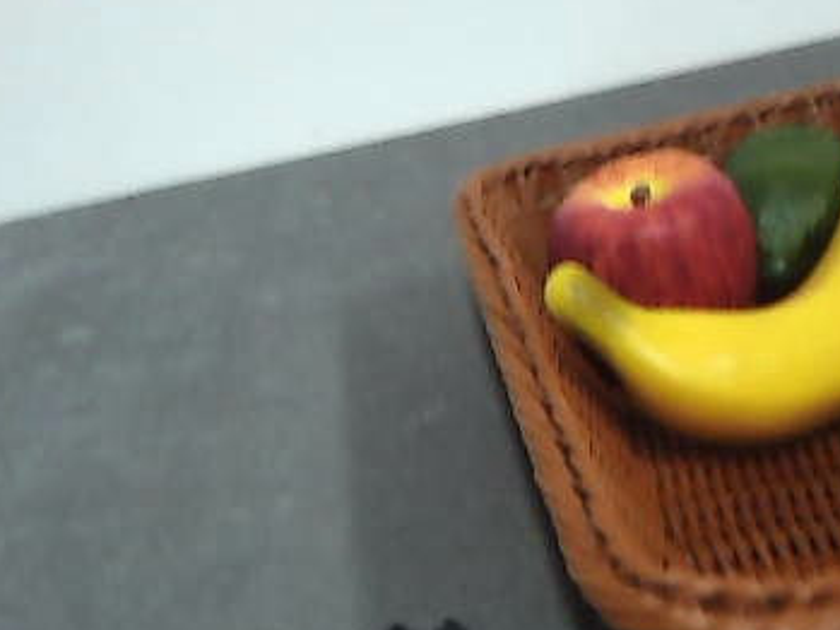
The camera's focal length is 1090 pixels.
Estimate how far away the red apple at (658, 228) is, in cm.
35.1
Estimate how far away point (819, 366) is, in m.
0.314
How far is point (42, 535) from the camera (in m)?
0.394
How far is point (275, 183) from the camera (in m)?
0.687
